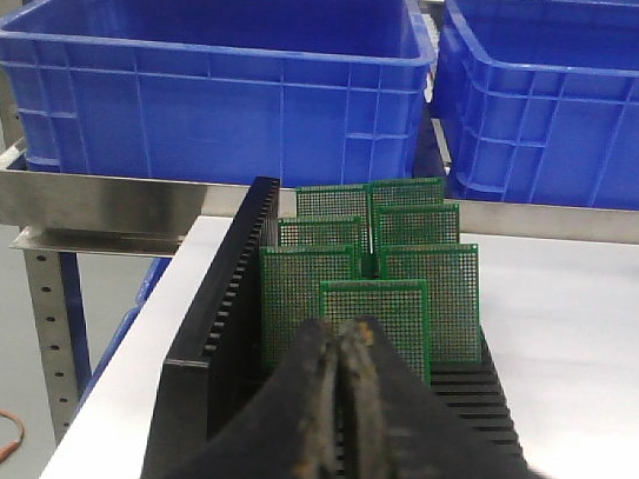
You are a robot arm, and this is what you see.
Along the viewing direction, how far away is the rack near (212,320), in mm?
Approx. 290 millimetres
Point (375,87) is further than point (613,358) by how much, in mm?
Approx. 109 millimetres
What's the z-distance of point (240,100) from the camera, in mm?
Approx. 558 millimetres
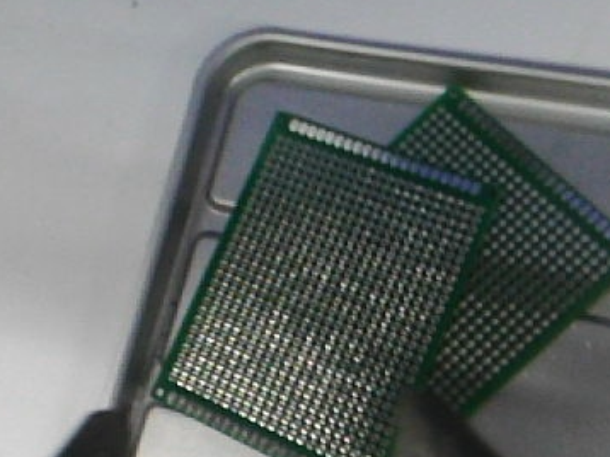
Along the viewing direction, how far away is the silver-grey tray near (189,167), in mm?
Approx. 219 millimetres
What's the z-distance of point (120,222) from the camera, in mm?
Approx. 224 millimetres
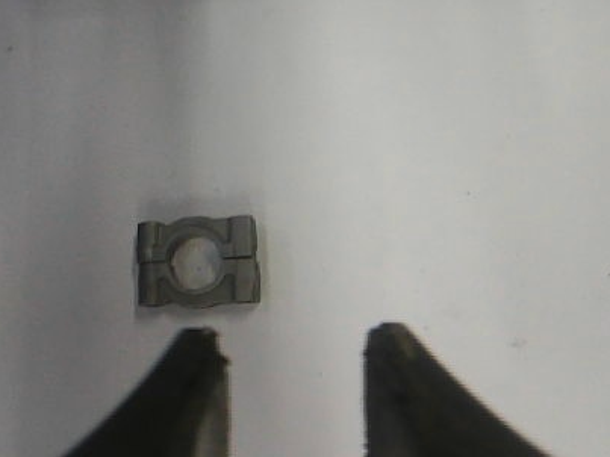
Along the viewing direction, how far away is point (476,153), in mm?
Approx. 331 millimetres
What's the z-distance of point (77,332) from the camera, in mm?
Approx. 330 millimetres
